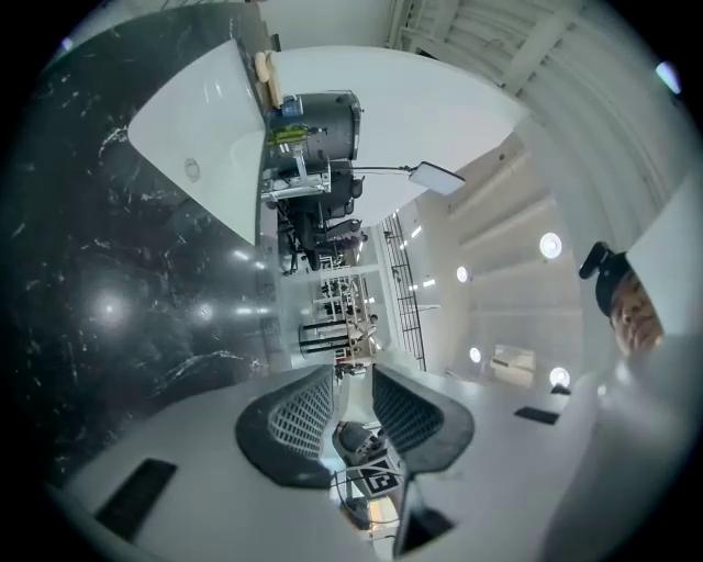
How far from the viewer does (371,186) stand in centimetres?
290.8

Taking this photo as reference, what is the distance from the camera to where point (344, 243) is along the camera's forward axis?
12.472 ft

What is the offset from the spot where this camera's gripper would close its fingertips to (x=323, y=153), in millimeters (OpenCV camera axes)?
(-280, -1245, 1150)

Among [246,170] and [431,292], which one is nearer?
[246,170]

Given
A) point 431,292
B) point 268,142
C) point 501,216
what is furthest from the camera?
point 431,292

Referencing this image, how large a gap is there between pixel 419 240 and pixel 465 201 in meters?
2.894

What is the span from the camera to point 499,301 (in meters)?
4.849

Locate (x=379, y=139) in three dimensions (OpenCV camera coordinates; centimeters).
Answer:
(34.7, -195.3, 180.7)

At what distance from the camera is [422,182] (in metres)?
1.274

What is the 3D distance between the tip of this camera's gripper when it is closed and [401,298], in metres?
7.159

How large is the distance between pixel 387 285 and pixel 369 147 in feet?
17.802

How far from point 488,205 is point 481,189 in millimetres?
688

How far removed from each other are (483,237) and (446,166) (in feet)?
14.649

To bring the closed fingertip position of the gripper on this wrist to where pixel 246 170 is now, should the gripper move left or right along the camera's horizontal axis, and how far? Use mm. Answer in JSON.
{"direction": "left", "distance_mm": 262}

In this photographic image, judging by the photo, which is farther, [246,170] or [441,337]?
[441,337]

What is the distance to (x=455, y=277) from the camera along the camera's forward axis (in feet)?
23.023

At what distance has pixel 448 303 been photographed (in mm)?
7204

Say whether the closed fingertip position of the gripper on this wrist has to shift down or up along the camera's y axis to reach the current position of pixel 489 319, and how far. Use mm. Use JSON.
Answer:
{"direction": "down", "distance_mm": 1297}

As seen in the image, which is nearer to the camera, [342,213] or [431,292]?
[342,213]

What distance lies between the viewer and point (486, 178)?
15.217 feet

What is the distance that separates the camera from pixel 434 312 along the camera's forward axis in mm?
6992

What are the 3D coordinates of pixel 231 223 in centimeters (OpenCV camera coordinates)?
(-23.5, -11.8, 26.6)

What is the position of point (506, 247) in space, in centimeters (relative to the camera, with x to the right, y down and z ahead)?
(534.4, -130.1, 452.0)

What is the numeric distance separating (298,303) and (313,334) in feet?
3.804

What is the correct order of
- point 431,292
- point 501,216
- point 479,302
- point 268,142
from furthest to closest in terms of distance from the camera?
point 431,292
point 479,302
point 501,216
point 268,142

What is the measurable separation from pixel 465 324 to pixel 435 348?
67.78 inches

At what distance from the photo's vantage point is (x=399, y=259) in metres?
7.845
